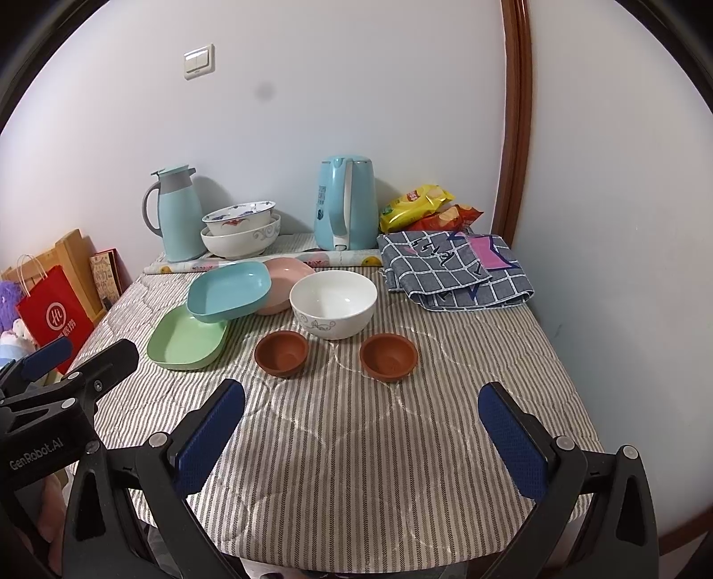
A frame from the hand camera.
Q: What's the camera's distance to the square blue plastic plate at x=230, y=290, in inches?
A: The camera is 17.1in from the square blue plastic plate at x=230, y=290.
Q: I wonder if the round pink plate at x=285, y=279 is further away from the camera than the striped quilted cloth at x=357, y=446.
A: Yes.
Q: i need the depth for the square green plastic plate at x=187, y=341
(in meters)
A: I'd say 0.379m.
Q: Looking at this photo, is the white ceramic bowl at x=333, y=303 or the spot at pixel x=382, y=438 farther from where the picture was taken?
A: The white ceramic bowl at x=333, y=303 is more distant.
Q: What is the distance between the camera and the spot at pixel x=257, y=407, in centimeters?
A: That's 29.9cm.
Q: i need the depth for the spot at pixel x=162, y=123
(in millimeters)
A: 482mm, roughly.
